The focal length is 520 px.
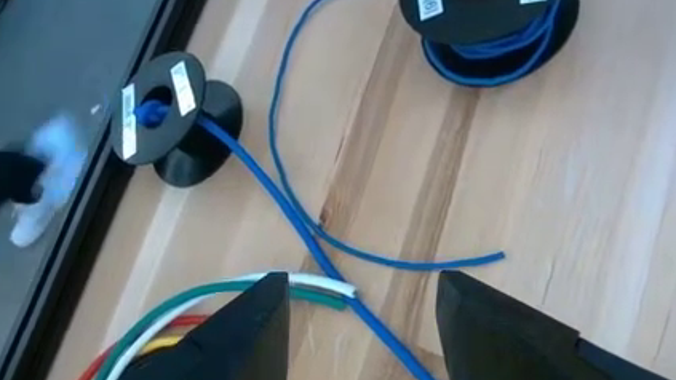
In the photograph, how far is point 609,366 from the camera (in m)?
0.066

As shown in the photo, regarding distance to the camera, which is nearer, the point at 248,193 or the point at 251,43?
the point at 248,193

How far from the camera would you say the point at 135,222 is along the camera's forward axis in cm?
29.9

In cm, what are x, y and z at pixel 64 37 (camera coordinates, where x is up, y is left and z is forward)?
(62.0, 111.1, 206.0)

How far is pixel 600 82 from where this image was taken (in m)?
0.211

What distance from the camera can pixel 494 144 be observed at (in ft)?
0.724

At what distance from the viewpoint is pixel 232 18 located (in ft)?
1.075

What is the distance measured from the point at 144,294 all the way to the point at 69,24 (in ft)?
7.201

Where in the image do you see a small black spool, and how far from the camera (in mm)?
(168,117), 268 mm

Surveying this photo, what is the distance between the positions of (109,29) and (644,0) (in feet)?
6.686

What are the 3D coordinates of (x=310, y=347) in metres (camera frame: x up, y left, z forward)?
(-0.069, 0.012, 0.222)

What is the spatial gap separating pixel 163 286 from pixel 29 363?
0.313ft

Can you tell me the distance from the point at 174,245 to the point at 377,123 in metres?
0.128

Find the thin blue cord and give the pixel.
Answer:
[278,163]

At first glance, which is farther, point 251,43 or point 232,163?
point 251,43

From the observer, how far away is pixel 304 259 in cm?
23.9

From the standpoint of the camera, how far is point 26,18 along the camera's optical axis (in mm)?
2299

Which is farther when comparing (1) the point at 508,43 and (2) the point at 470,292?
(1) the point at 508,43

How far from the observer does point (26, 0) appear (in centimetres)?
236.6
